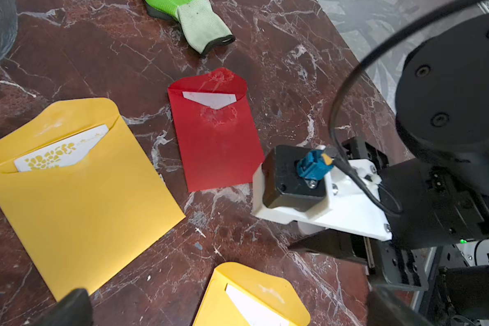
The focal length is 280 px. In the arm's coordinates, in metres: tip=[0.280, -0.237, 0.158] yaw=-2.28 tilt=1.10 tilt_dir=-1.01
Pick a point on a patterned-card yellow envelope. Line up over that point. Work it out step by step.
Patterned-card yellow envelope: at (79, 199)
Where the gripper would land: (128, 314)
Error right in the picture: about -0.052 m
Error up in the picture: about 0.073 m
Picture right, in the arm's axes = (cos(yaw), sin(yaw)) = (cos(-2.28), sin(-2.28)) = (-0.651, -0.759)
Picture up, in the arm's axes = (-sin(yaw), cos(yaw)) = (0.759, -0.651)
Move = error right * picture right + error up * picture up = -0.052 * (-0.651, -0.759) + 0.073 * (0.759, -0.651) = (0.089, -0.008) m
Goal = tip + move = (0.280, -0.237) + (0.089, -0.008) = (0.369, -0.245) m
Length of the move = sqrt(0.089^2 + (-0.008)^2) = 0.089 m
Lined up already (within 0.02 m)? 0.089 >= 0.02, so no
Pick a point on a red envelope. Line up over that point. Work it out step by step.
Red envelope: at (216, 138)
Where the gripper would land: (128, 314)
Error right in the picture: about 0.066 m
Error up in the picture: about 0.161 m
Picture right, in the arm's axes = (cos(yaw), sin(yaw)) = (cos(-2.28), sin(-2.28)) = (-0.651, -0.759)
Picture up, in the arm's axes = (-sin(yaw), cos(yaw)) = (0.759, -0.651)
Move = error right * picture right + error up * picture up = 0.066 * (-0.651, -0.759) + 0.161 * (0.759, -0.651) = (0.079, -0.155) m
Goal = tip + move = (0.280, -0.237) + (0.079, -0.155) = (0.359, -0.392) m
Length of the move = sqrt(0.079^2 + (-0.155)^2) = 0.174 m
Lined up already (within 0.02 m)? 0.174 >= 0.02, so no
